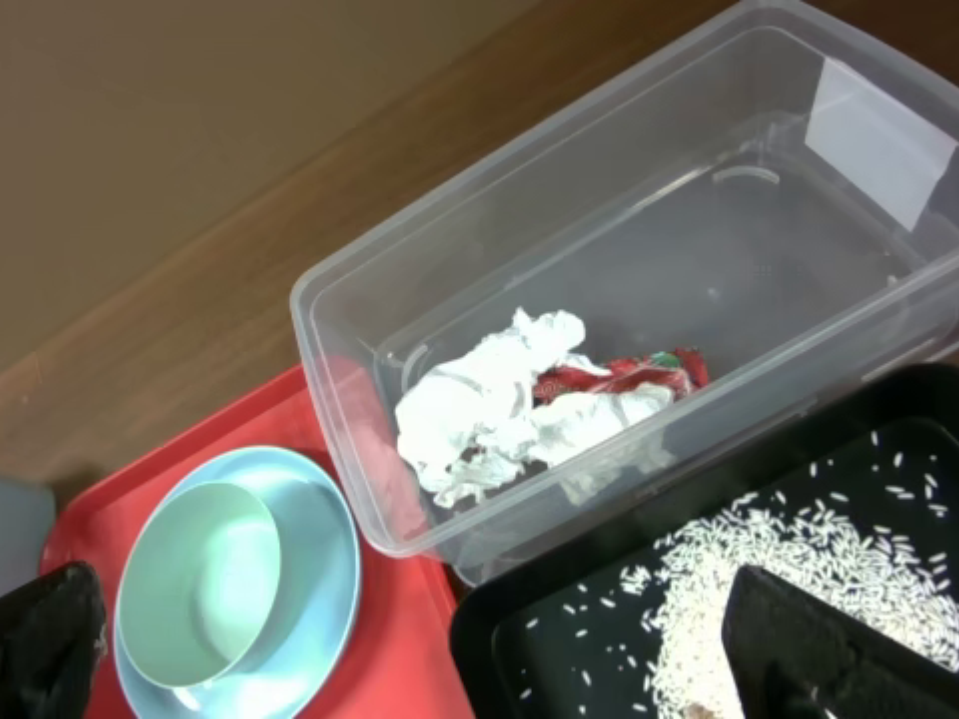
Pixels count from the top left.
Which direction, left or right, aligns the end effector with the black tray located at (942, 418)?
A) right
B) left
A

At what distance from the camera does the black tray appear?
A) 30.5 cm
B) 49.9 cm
A

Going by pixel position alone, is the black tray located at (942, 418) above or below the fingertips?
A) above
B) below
A

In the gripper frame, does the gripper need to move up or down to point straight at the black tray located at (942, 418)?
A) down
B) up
A

